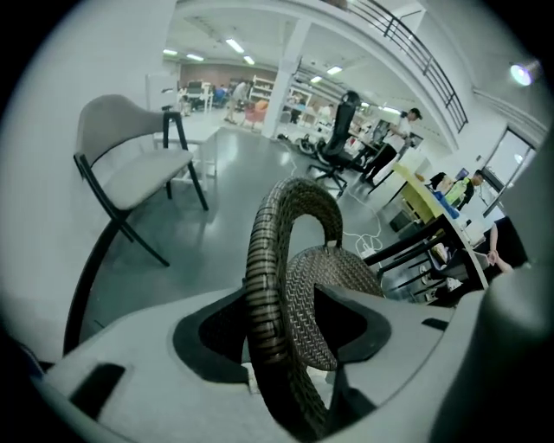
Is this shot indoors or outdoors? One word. Indoors
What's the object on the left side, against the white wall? It's a chair with a grey seat and back and dark legs.
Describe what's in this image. A fisheye wrist-camera view shows a gripper at a dark woven basket with an arched handle, in a large open room with chairs, desks and several people in the background.
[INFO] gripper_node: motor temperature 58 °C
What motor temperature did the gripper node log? It logged a motor temperature of 58 °C.
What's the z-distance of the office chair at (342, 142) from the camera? 1.24 m
